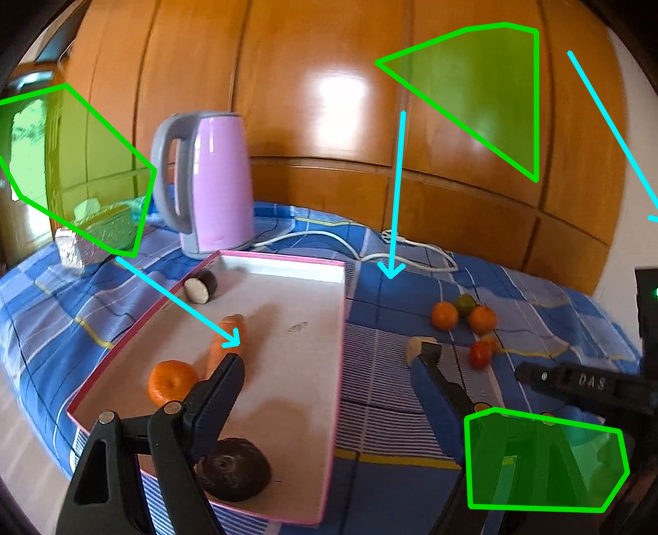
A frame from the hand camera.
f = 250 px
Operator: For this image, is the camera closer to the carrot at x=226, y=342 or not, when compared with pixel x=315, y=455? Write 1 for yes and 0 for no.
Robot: 0
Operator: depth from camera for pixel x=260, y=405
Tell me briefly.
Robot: About 6.7 in.
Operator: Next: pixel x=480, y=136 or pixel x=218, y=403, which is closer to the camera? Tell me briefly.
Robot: Pixel x=218, y=403, I think.
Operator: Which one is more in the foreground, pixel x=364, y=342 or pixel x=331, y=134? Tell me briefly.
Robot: Pixel x=364, y=342.
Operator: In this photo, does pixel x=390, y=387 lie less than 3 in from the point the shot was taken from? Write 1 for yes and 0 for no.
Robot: 0
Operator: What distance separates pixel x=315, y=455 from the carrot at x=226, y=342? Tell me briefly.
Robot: approx 4.4 in
